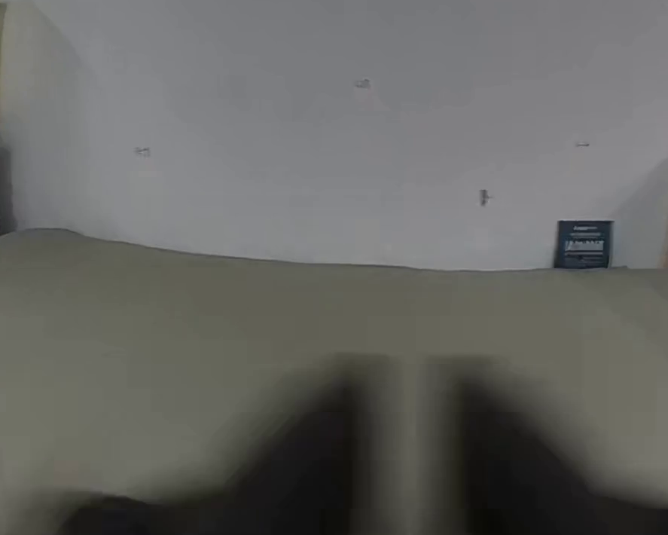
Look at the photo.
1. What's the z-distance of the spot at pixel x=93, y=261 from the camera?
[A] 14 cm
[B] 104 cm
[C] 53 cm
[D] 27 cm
B
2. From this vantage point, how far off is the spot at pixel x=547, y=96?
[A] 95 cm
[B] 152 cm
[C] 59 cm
A
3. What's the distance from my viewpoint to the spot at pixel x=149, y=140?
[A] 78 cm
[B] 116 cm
B
